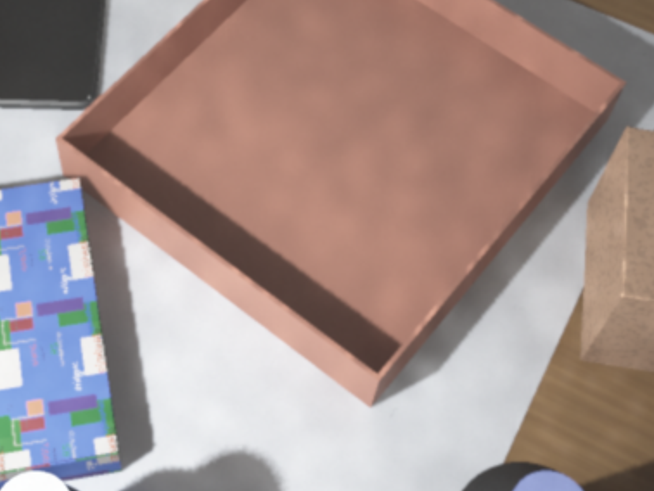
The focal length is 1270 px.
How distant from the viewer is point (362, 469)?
0.633m

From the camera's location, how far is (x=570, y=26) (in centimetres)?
77.0

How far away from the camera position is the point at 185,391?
2.114 ft

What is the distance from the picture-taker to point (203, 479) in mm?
624

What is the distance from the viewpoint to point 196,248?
645mm

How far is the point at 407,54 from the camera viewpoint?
74.8 centimetres
